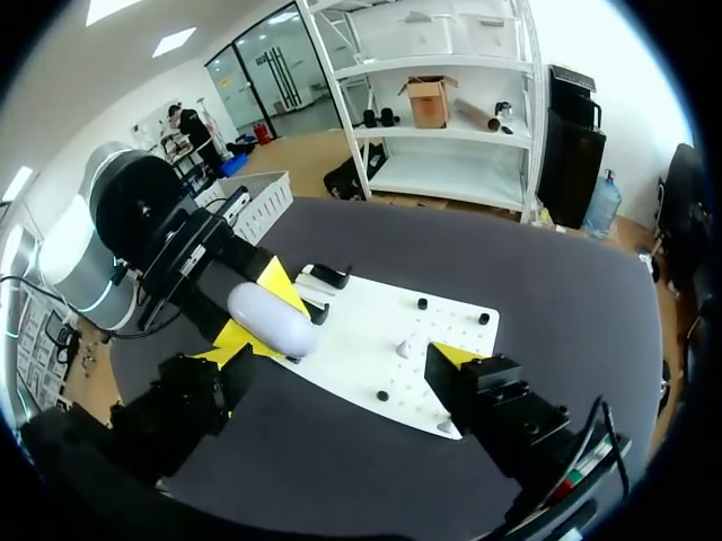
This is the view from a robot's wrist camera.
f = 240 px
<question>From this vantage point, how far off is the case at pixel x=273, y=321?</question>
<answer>~114 mm.</answer>
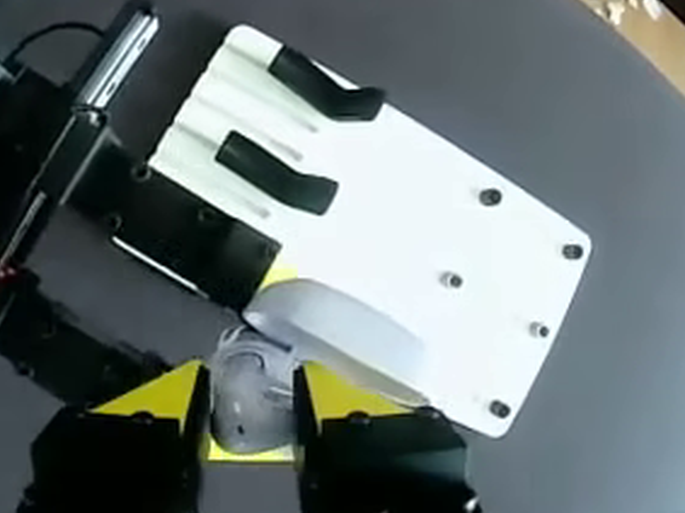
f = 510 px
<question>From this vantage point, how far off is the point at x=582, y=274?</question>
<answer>~357 mm.</answer>
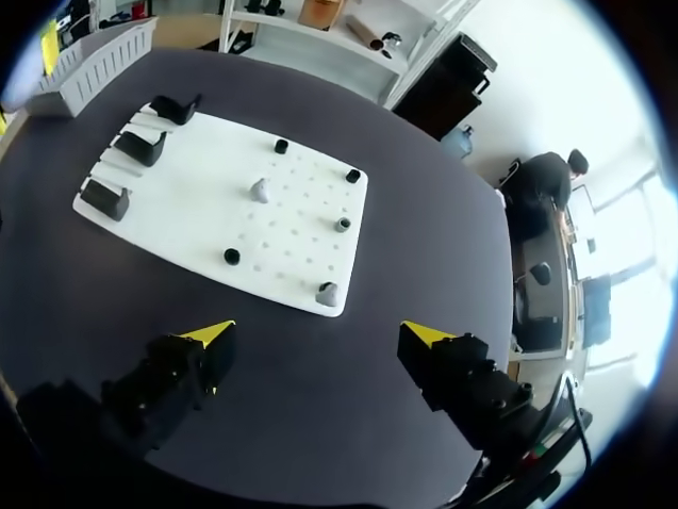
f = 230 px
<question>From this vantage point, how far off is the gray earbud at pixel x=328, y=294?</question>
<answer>~171 mm.</answer>
